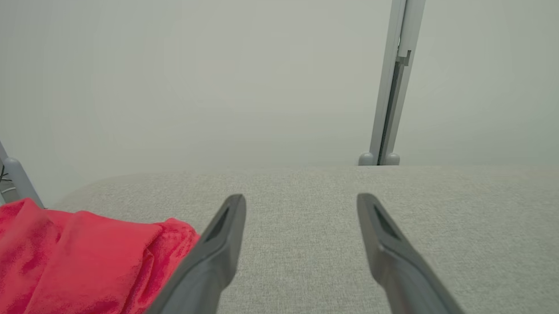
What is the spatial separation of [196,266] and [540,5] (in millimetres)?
883

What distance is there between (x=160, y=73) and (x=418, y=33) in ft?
1.969

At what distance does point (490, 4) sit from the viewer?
0.592 meters

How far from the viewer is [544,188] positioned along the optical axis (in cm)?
35.3

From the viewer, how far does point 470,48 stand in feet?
2.088

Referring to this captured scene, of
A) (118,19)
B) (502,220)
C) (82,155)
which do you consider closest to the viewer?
(502,220)

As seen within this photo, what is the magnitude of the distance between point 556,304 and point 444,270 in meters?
0.089

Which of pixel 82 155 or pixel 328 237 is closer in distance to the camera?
pixel 328 237

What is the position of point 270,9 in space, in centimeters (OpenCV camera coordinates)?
(-1.7, -31.3, 62.6)

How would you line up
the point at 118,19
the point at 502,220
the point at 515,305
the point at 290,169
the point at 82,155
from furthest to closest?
the point at 82,155 > the point at 118,19 > the point at 290,169 > the point at 502,220 > the point at 515,305

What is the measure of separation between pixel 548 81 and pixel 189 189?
2.928 feet

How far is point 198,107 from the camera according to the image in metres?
0.727

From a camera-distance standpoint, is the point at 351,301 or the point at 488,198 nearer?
the point at 351,301

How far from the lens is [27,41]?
0.666 metres

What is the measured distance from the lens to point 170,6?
0.630 meters

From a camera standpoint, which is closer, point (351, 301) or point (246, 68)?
point (351, 301)

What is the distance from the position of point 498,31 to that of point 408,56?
21.1 centimetres

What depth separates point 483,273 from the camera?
0.730 feet

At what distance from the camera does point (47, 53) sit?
0.677m

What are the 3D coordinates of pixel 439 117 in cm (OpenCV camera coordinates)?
(42.5, -10.6, 71.5)

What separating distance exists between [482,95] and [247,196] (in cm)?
67.9

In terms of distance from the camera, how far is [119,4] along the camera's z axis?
63.1 cm

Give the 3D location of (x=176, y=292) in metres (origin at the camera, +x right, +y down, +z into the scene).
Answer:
(-0.024, 0.031, 0.065)
